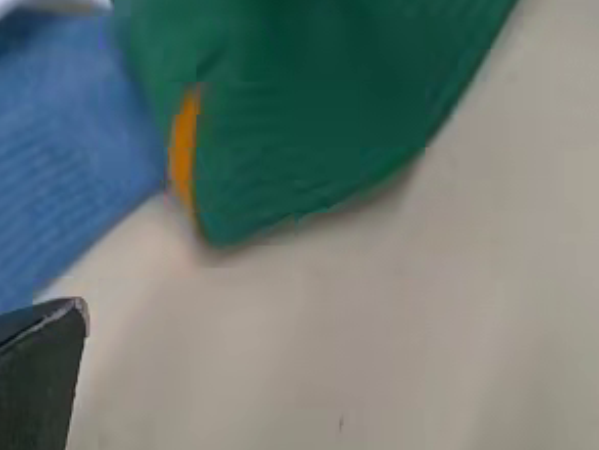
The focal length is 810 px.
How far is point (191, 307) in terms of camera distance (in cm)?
17.2

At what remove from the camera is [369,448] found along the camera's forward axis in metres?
0.154

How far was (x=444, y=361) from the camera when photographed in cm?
16.4

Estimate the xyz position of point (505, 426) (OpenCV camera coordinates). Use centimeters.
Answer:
(4.0, 3.9, 15.5)

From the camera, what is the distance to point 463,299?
0.565ft

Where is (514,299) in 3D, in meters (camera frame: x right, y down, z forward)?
(0.046, 0.016, 0.172)

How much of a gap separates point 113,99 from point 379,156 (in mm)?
63

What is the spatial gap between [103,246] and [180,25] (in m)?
0.051

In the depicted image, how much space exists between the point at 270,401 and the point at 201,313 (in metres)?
0.025

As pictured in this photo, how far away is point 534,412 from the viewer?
15.6cm

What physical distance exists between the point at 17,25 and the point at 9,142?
0.112 ft

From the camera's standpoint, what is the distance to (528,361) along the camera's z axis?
16.3 centimetres

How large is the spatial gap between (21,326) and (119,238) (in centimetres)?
9.6

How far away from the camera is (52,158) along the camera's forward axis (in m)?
0.182

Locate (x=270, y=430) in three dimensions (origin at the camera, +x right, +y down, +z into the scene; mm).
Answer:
(-6, 40, 156)

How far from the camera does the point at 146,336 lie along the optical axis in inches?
6.60

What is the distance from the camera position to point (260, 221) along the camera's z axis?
176 millimetres

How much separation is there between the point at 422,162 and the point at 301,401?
0.066 metres
